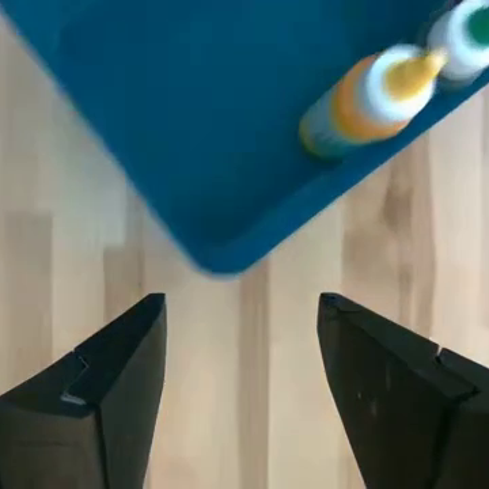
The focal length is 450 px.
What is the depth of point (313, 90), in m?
0.27
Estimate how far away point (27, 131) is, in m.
0.26
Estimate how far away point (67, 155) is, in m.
0.26
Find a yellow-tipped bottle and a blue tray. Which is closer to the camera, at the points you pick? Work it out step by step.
Yellow-tipped bottle: at (376, 99), depth ≈ 17.2 cm
Blue tray: at (192, 76), depth ≈ 26.4 cm
Depths: 17.2 < 26.4
Closer to the camera: yellow-tipped bottle
